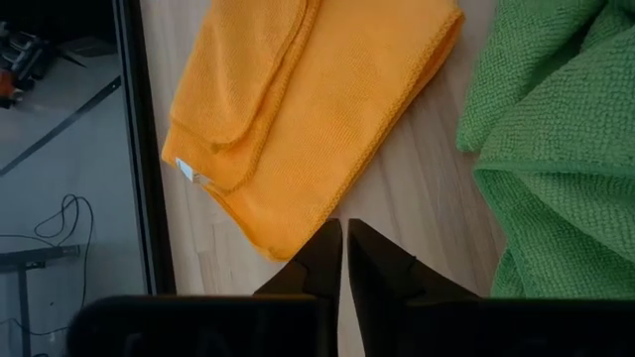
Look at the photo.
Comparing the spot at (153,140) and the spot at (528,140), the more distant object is the spot at (153,140).
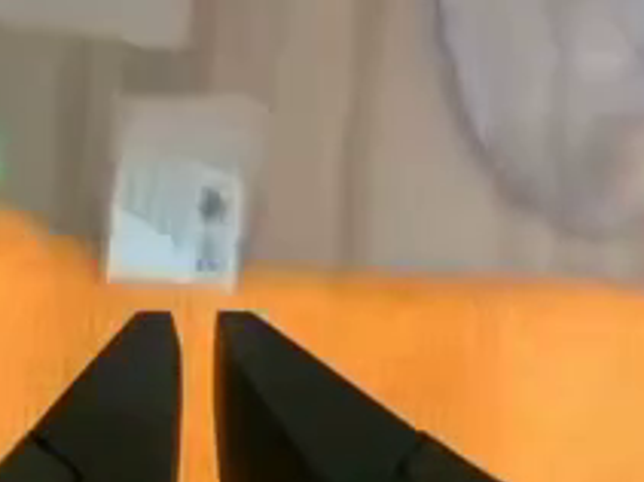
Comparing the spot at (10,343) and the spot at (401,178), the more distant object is the spot at (401,178).
